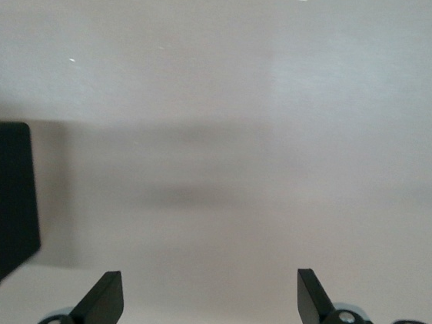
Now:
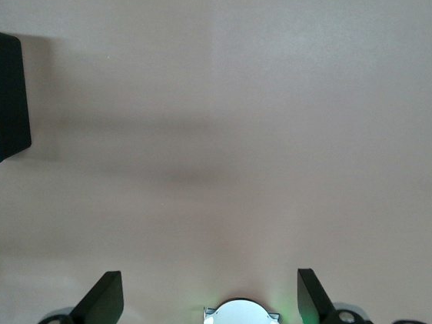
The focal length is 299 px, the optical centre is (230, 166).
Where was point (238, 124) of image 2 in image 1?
[307, 224]
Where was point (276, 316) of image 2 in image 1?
out of view
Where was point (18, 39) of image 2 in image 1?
[26, 126]
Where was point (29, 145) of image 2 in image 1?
[38, 248]
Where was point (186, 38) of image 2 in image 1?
[237, 117]
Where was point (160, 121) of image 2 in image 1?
[202, 220]
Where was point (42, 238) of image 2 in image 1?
out of view
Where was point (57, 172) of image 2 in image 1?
[72, 278]
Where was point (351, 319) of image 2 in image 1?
on the gripper
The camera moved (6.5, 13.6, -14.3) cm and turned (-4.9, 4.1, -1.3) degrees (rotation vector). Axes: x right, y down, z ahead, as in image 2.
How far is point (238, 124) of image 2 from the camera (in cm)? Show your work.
Same point in image 1: (307, 224)
Lens distortion: small
With the camera's turn undone = (307, 224) rotated by (4.9, -4.1, 1.3) degrees = (283, 199)
Disparity in y = 199 - 124 = 75 px
Pixels from centre = 199 - 166 = 33 px
Depth = (focal length × move down - pixels from centre × move ahead) / disparity = (299 × 13.6 - 33 × (-14.3)) / 75 = (4066.4 - (-471.9)) / 75 = 4538.3 / 75 = 60.5 cm
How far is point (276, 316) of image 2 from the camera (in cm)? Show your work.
Same point in image 1: out of view, so can't triangulate
Estimated depth ≈ 73.3 cm
